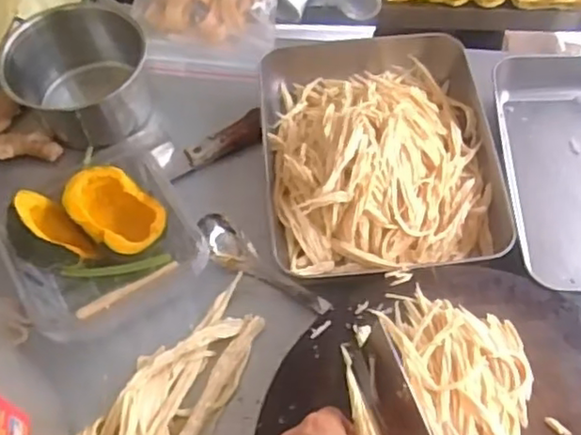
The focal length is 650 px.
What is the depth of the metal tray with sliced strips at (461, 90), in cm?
68.6
